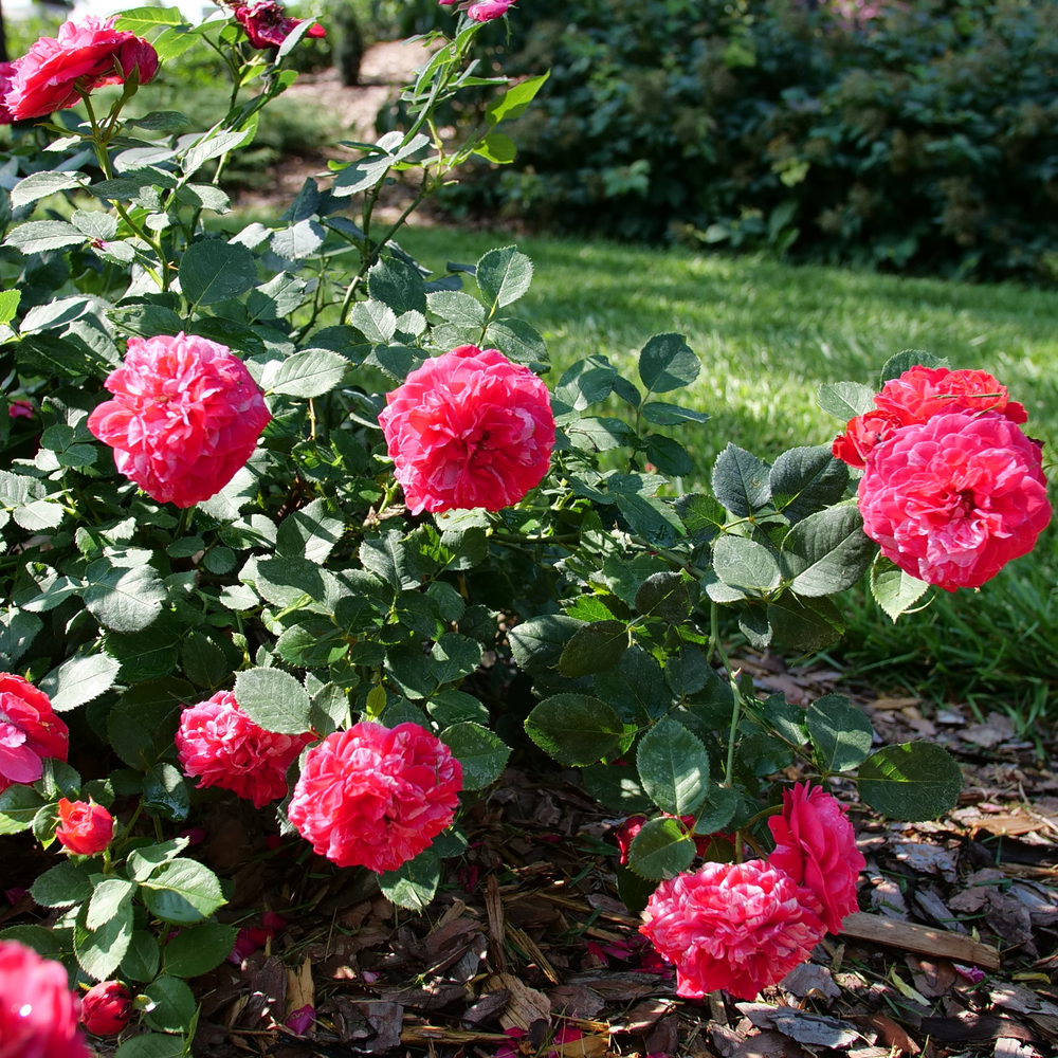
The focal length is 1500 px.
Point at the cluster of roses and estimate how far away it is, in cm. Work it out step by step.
Pixel: (759, 904)
Edges: (676, 969), (852, 830)
Span in the image = sqrt((852 - 676)^2 + (969 - 830)^2) = 224 px
True span: about 10.1 cm
Distance from the camera = focal length * true span / span in the image = 1500 * 10.1 / 224 = 67.6 cm
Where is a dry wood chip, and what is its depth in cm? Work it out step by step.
Pixel: (803, 1025)
Edges: (735, 1005), (871, 1041)
Span in the image = sqrt((871 - 735)^2 + (1041 - 1005)^2) = 141 px
True span: about 7.6 cm
Distance from the camera = focal length * true span / span in the image = 1500 * 7.6 / 141 = 80.9 cm
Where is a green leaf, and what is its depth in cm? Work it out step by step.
Pixel: (911, 781)
Edges: (857, 782), (962, 781)
Span in the image = sqrt((962 - 857)^2 + (782 - 781)^2) = 105 px
True span: about 5.2 cm
Distance from the camera = focal length * true span / span in the image = 1500 * 5.2 / 105 = 74.3 cm
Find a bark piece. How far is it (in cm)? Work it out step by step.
Pixel: (919, 938)
Edges: (843, 922), (998, 958)
Span in the image = sqrt((998 - 843)^2 + (958 - 922)^2) = 159 px
True span: about 9.3 cm
Distance from the camera = focal length * true span / span in the image = 1500 * 9.3 / 159 = 87.7 cm
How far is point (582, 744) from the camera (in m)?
0.769
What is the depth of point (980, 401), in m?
0.694
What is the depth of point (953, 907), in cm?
92.7
